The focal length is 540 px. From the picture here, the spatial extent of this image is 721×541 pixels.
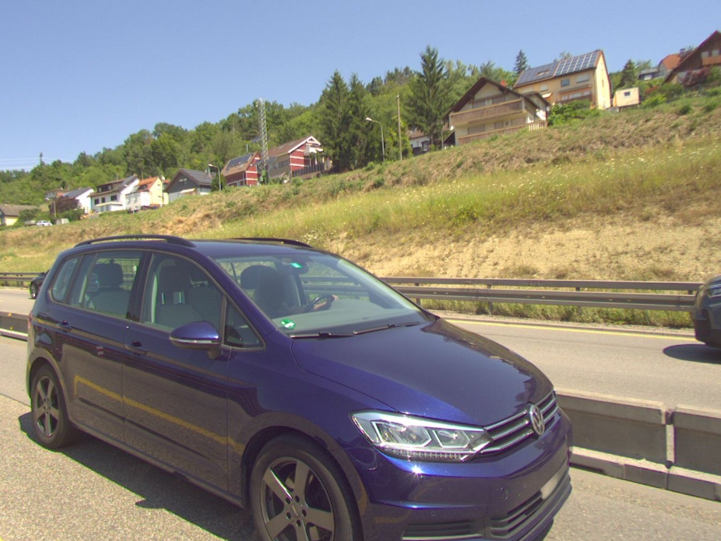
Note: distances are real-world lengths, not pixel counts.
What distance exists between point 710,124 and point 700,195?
18.5 meters

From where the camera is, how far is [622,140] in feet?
112

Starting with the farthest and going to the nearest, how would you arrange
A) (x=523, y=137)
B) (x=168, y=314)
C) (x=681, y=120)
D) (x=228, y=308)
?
(x=523, y=137)
(x=681, y=120)
(x=168, y=314)
(x=228, y=308)

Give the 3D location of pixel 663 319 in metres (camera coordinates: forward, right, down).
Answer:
(11.15, 5.95, 0.93)

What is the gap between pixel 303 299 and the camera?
4.50m

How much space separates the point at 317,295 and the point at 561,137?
37773mm

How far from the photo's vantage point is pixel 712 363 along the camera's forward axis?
7494 mm

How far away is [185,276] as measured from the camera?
15.7 feet

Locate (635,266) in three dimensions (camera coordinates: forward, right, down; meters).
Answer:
(15.36, 7.50, -0.12)

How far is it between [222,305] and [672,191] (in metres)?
16.8

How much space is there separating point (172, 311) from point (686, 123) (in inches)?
1380

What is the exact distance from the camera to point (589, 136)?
36047 millimetres

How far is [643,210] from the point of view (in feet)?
56.6

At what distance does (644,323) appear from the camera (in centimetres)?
1126

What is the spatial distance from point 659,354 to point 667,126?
98.7ft

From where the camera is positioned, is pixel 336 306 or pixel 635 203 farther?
pixel 635 203

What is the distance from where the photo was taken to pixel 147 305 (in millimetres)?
5371

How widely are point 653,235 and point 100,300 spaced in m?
15.8

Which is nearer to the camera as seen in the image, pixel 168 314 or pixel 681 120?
pixel 168 314

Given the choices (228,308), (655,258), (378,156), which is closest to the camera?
(228,308)

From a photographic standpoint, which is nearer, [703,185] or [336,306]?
[336,306]

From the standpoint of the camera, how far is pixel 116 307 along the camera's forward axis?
4445 millimetres

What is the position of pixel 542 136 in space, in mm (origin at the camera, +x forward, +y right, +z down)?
(39436, 12953, -9441)
